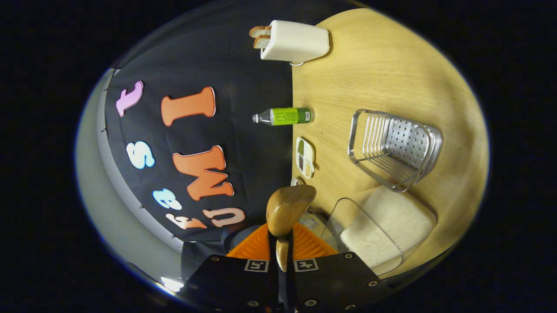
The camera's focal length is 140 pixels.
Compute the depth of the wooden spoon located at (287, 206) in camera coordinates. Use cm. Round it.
around 10 centimeters

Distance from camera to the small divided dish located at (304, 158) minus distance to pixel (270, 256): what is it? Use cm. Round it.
around 50 centimeters

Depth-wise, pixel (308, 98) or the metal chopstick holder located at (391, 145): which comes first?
the metal chopstick holder located at (391, 145)

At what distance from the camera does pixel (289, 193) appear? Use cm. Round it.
around 10 centimeters

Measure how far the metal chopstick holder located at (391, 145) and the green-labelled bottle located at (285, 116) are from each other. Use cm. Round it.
around 33 centimeters

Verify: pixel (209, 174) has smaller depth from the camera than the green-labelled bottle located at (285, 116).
no

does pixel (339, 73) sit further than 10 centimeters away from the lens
yes

